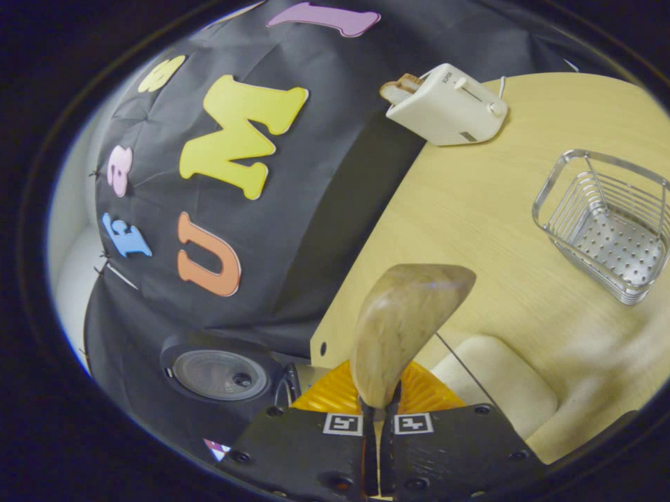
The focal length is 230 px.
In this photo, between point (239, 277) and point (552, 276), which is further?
point (239, 277)

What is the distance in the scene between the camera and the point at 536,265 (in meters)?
0.180

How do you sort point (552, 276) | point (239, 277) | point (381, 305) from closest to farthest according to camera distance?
point (381, 305), point (552, 276), point (239, 277)

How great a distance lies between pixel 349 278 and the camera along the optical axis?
2.321ft

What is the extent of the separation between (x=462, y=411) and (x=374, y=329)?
0.176 feet

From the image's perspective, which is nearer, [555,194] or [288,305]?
[555,194]

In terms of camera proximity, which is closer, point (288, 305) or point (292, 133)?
point (292, 133)

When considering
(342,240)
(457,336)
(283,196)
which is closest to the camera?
(457,336)

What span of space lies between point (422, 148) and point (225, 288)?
876 millimetres

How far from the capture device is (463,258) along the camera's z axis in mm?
298

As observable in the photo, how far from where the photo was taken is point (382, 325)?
76mm

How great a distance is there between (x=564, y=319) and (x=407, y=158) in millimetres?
554

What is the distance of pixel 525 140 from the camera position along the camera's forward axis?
22.4 cm

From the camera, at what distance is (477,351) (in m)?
0.195

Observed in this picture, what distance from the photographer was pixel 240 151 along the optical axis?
0.530 meters

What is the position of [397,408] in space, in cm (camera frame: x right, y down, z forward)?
(2.4, 7.6, 7.3)

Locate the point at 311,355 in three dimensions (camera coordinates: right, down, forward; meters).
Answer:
(-0.104, 0.454, 0.804)

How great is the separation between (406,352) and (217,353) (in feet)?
1.248

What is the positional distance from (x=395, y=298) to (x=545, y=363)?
20.7 centimetres

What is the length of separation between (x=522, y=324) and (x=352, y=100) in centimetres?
59.3

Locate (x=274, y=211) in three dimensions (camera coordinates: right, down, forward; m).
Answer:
(-0.174, -0.129, 0.636)

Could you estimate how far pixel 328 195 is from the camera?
60.2cm

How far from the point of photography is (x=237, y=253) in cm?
73.3
